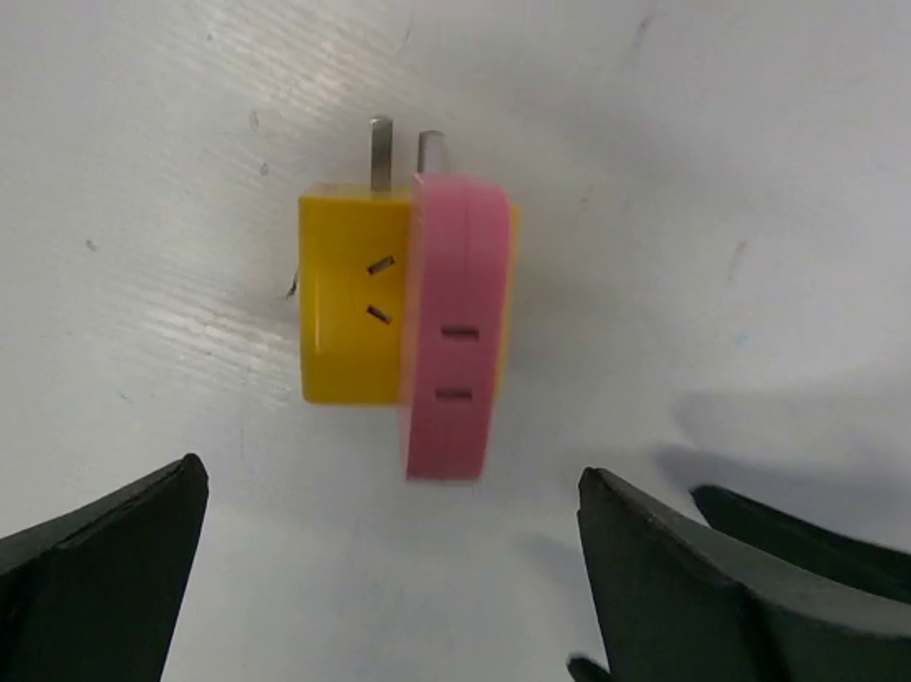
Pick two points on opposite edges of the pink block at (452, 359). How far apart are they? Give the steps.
True span ~ 6.1 cm
Endpoints: (444, 478), (465, 176)
Span in pixels = sqrt((465 - 444)**2 + (478 - 176)**2) = 303 px
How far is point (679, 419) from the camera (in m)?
0.263
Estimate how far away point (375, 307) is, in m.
0.174
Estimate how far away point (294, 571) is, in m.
0.275
